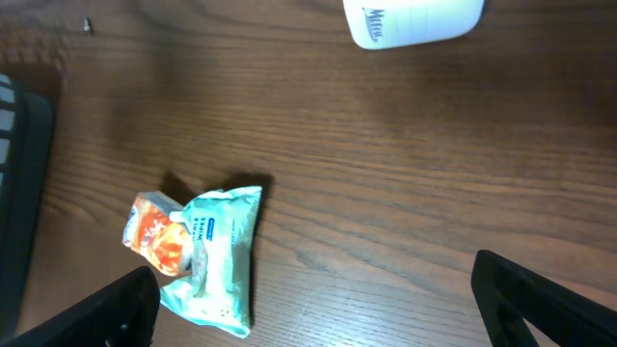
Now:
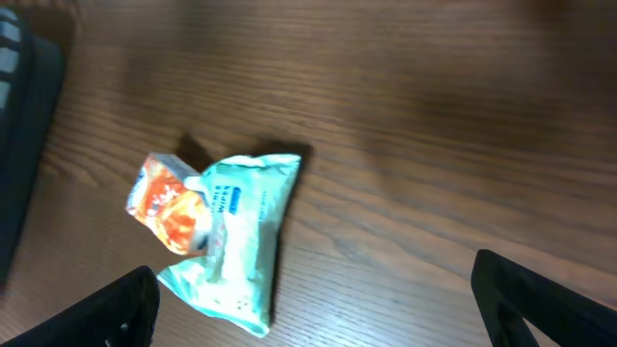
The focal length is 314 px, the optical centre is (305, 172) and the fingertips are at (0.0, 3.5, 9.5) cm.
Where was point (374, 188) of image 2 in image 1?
[324, 208]
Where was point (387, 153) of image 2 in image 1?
[332, 178]
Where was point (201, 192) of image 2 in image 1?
[183, 223]
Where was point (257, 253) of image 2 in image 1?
[233, 270]
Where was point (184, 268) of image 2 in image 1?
[175, 287]
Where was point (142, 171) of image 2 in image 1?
[133, 208]
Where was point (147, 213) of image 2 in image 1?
[140, 244]
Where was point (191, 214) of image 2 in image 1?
[177, 241]
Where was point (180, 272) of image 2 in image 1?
[172, 291]
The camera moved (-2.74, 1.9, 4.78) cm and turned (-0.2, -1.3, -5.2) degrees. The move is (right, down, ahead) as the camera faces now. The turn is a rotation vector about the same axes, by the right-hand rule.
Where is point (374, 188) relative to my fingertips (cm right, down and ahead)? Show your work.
In image 1: (324, 208)
Lens distortion: small
With the camera's turn undone = (324, 208) rotated by (0.2, 1.3, 5.2) degrees = (328, 209)
Parallax in x = 328 - 374 = -46 px
Pixels from centre = 328 - 305 = 23 px
Depth = (focal length × move right - pixels from centre × move ahead) / parallax = (314 × (-2.74) - 23 × 4.78) / (-46) = (-860.36 - 109.94) / (-46) = -970.3 / (-46) = 21.1 cm
Right of the camera = (x - centre x) × depth / focal length = (374 - 305) × 21.1 / 314 = 4.6 cm
Down from the camera = (y - centre y) × depth / focal length = (188 - 172) × 21.1 / 314 = 1.1 cm
Offset = (right, down, depth) - fingertips = (4.6, 1.1, 21.1) - (0.0, 3.5, 9.5) = (4.6, -2.4, 11.6) cm
If I closed now, would that point be between the fingertips? no
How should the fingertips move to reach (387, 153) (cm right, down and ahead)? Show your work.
In image 1: (332, 178)
Lens distortion: small
With the camera's turn undone = (332, 178) rotated by (0.2, 1.3, 5.2) degrees = (339, 180)
Parallax in x = 339 - 387 = -48 px
Pixels from centre = 339 - 305 = 34 px
Depth = (focal length × move right - pixels from centre × move ahead) / parallax = (314 × (-2.74) - 34 × 4.78) / (-48) = (-860.36 - 162.52) / (-48) = -1022.88 / (-48) = 21.3 cm
Right of the camera = (x - centre x) × depth / focal length = (387 - 305) × 21.3 / 314 = 5.6 cm
Down from the camera = (y - centre y) × depth / focal length = (153 - 172) × 21.3 / 314 = -1.3 cm
Offset = (right, down, depth) - fingertips = (5.6, -1.3, 21.3) - (0.0, 3.5, 9.5) = (5.6, -4.8, 11.8) cm
If I closed now, would that point be between the fingertips? no
